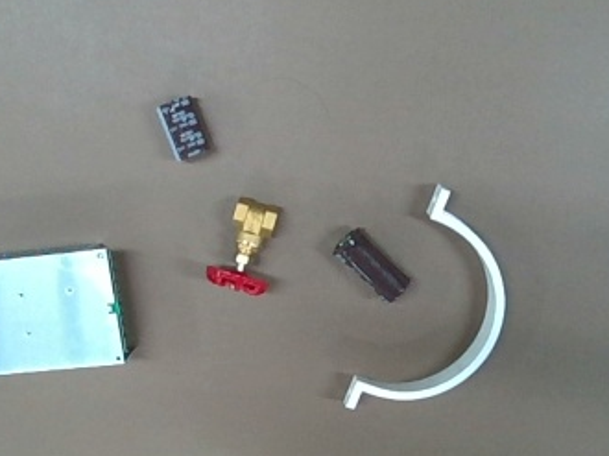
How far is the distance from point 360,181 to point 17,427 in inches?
14.94

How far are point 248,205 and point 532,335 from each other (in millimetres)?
262

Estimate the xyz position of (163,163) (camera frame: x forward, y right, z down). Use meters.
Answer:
(0.589, -0.118, -0.053)

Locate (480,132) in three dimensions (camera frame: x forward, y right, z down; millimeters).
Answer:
(586, 139, -76)

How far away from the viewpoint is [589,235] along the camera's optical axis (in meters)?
0.599

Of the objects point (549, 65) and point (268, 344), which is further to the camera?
point (268, 344)

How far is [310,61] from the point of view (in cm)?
57.6

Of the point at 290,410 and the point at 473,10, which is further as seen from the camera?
the point at 290,410

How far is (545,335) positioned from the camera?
614 mm

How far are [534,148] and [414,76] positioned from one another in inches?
4.41

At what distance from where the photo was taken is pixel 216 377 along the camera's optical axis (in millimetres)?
621

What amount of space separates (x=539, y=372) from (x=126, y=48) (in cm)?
43.7

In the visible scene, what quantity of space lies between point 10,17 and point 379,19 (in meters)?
0.297

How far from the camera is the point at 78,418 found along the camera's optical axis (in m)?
0.627

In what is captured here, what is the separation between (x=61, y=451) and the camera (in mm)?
633

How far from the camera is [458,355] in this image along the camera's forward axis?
617mm

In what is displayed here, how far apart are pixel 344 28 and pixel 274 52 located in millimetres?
58

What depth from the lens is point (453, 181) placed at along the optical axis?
59.2 centimetres

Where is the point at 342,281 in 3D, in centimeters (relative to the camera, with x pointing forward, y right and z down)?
(60.6, 3.1, 4.5)

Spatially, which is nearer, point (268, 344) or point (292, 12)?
point (292, 12)

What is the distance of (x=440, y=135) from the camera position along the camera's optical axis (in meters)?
0.586
